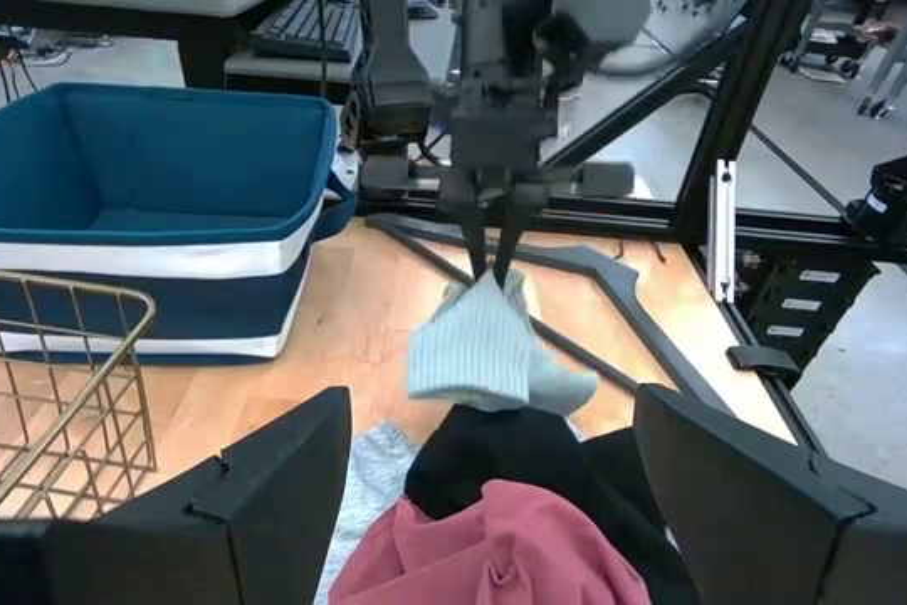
**Question:** To be at the maroon cloth located at (519,552), must the grey cloth located at (380,451) go farther from the camera or closer to it?
**Answer:** closer

**Question:** If a person nudged the grey cloth located at (380,451) into line with the gripper, toward which side of the image would they nudge it?
**Answer:** right

**Question:** The maroon cloth located at (519,552) is where the grey cloth located at (380,451) has to end up. Which way does it move, left or right?
**Answer:** right

